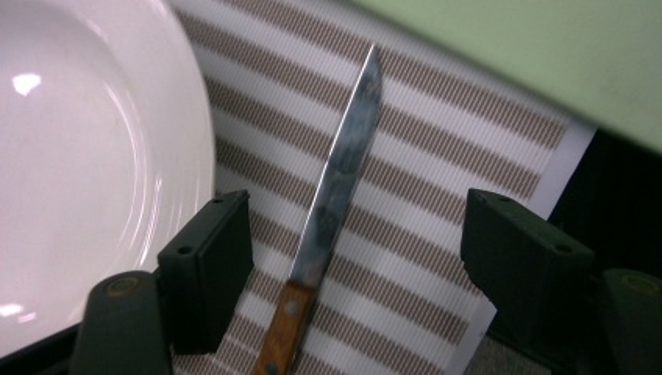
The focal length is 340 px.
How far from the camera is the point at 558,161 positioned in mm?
144

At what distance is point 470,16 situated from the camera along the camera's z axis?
150 mm

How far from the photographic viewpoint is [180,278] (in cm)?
6.6

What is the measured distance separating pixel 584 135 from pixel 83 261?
0.782ft

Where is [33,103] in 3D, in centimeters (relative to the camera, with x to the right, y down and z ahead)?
(-15.2, -4.3, 17.2)

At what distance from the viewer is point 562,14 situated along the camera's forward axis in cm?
14.5

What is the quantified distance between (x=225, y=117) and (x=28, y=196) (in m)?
0.109

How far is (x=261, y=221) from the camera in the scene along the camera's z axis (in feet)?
0.533

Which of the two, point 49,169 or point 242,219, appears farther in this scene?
point 49,169

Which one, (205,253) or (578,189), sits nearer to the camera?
(205,253)

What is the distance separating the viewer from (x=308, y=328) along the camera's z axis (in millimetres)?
158

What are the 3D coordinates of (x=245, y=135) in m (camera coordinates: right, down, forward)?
(-0.041, -0.026, 0.164)

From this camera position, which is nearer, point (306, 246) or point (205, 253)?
point (205, 253)

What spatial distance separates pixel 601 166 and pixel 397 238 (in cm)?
9.2

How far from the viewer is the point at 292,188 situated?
0.527ft

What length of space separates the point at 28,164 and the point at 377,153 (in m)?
0.176

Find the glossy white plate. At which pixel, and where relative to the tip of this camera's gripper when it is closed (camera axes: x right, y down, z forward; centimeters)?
[85,157], offset (-13.3, -2.3, 5.6)

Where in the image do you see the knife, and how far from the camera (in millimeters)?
(336, 177), 155 millimeters

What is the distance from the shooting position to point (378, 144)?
155mm
